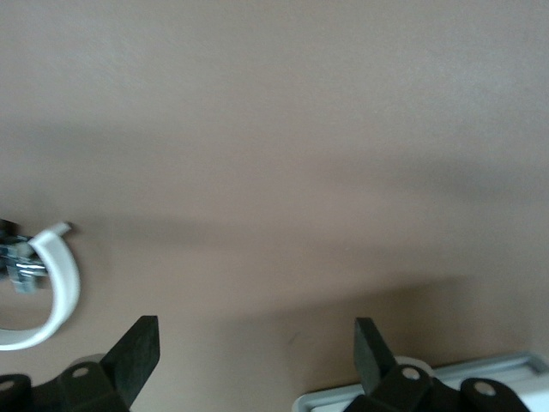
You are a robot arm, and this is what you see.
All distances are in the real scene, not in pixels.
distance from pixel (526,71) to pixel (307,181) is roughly 21.8 cm
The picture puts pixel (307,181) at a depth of 32.3 cm.
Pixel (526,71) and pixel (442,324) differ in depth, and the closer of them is pixel (526,71).
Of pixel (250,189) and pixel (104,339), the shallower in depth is pixel (250,189).
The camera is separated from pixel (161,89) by 29.8 cm.
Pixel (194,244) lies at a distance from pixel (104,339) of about 16.2 cm.
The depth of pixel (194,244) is 34.2 cm.
